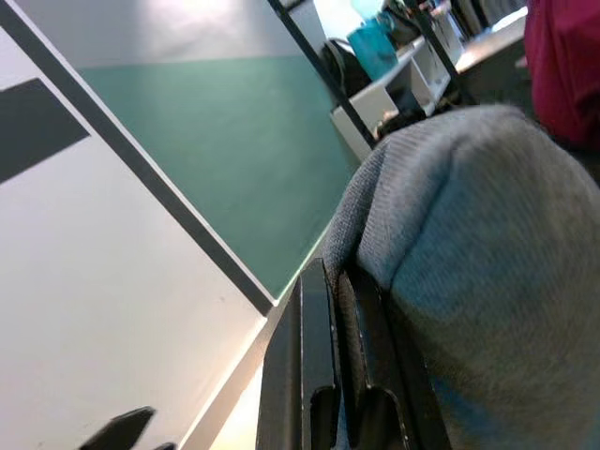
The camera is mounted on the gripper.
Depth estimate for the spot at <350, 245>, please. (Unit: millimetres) 89 mm
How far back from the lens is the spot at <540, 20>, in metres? 0.947 m
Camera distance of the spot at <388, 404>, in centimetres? 6.4 cm
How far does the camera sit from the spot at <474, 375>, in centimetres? 8.4 cm
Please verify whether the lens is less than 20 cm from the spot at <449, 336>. yes
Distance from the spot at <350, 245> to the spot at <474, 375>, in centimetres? 4.0 cm
